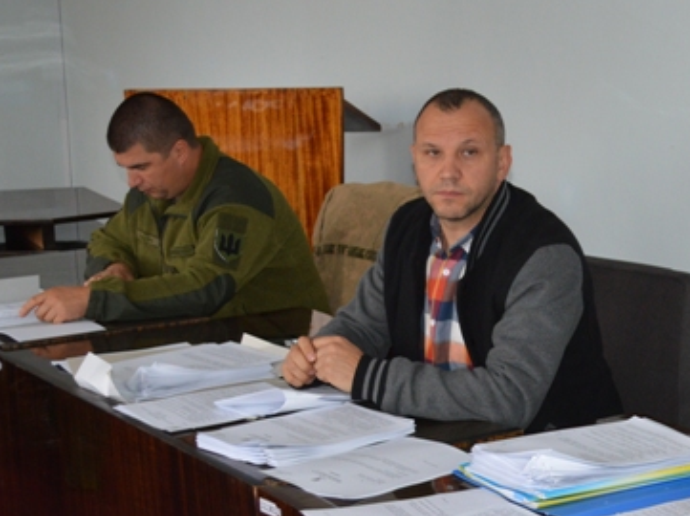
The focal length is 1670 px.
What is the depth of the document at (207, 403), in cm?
301.8
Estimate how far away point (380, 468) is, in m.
2.717
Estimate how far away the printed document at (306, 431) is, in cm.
286.9
